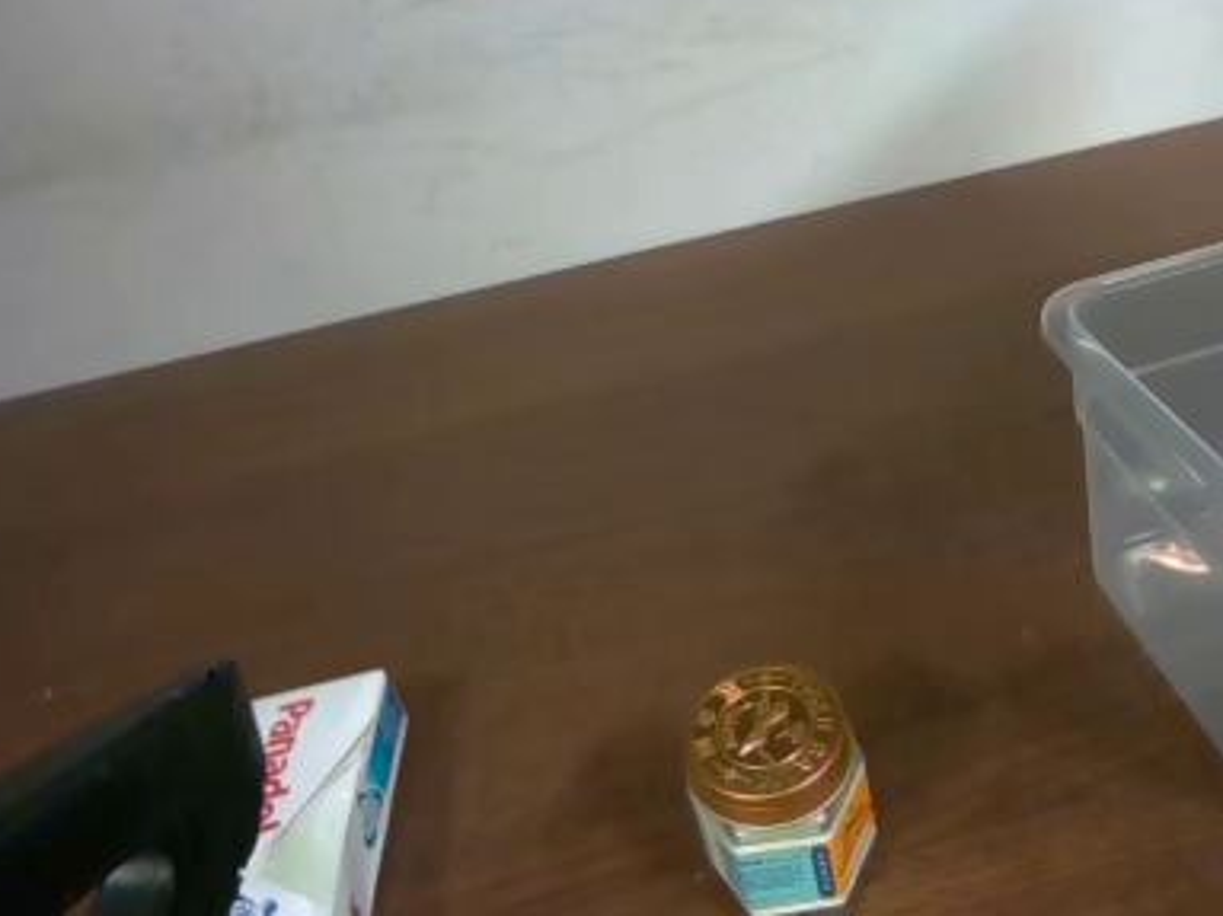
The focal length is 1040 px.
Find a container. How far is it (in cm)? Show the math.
Location: (777, 761)
Edges: (695, 806), (862, 776)
Apparent size = sqrt((862 - 695)^2 + (806 - 776)^2) = 170 px
Actual size: about 3.9 cm
Distance = focal length * actual size / apparent size = 1040 * 3.9 / 170 = 23.9 cm
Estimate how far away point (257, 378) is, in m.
0.567
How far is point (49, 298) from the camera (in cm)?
58.1
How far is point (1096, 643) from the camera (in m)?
0.313
